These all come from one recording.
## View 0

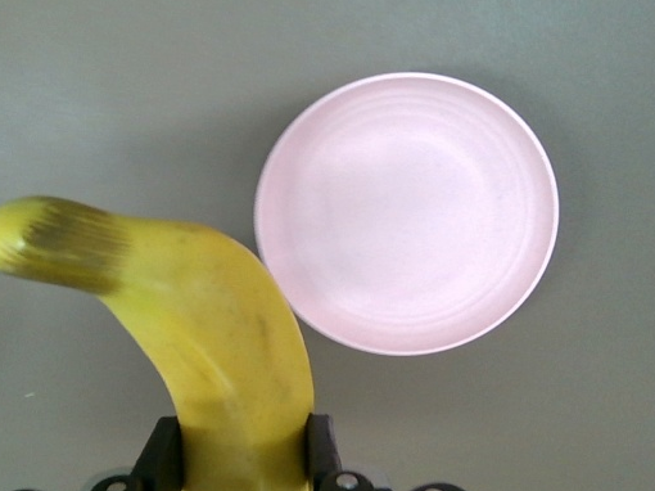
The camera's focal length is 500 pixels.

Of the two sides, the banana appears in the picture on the left.
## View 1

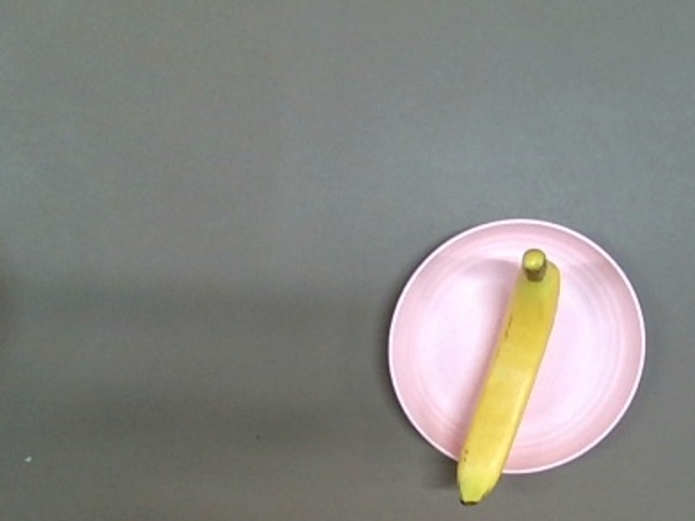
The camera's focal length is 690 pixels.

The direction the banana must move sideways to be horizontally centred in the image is left.
